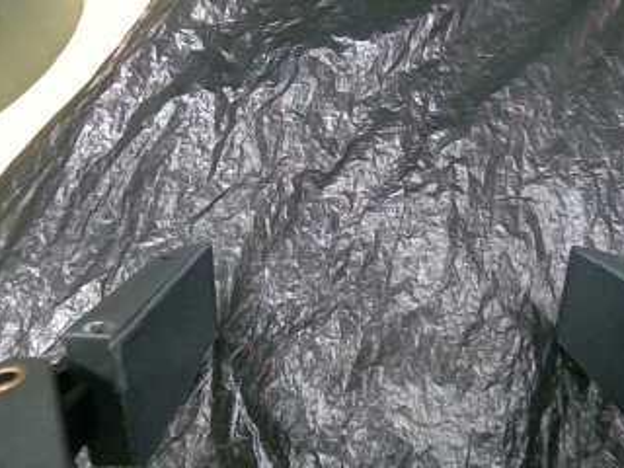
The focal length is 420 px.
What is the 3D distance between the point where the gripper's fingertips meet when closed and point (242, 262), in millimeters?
35

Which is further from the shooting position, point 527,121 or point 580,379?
point 527,121

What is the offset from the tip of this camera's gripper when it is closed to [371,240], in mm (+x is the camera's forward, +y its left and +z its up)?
(1, 1, 7)

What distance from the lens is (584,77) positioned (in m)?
0.13

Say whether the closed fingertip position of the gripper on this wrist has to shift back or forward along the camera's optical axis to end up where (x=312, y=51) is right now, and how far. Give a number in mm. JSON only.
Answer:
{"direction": "forward", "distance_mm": 36}

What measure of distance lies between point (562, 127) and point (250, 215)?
98mm

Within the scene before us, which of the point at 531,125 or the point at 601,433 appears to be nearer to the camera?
the point at 601,433

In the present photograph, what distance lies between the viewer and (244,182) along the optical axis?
4.89 inches

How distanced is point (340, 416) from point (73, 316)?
0.218 feet

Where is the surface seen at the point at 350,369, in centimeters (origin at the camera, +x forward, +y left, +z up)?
(9.7, -0.9, -3.1)

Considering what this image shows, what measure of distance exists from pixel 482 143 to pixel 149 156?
100 millimetres

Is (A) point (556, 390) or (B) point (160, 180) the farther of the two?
(B) point (160, 180)

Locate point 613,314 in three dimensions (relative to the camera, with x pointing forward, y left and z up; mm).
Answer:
(68, -52, -14)

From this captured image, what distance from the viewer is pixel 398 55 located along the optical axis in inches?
5.67

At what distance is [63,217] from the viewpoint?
0.399 feet

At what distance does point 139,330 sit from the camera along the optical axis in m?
0.07

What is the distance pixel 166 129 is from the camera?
0.442 feet

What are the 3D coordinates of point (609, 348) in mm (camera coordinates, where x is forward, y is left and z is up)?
(70, -52, -20)

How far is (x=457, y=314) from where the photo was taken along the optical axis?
0.10 metres

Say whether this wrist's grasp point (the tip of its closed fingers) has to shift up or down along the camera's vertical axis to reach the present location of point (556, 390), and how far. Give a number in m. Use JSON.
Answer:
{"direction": "down", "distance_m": 0.027}

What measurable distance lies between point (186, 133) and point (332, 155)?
1.80 inches

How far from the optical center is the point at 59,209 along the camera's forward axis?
123mm

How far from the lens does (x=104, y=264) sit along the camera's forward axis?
11.4 centimetres

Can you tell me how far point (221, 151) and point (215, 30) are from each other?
5.6 centimetres

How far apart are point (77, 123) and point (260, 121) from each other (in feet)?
0.19
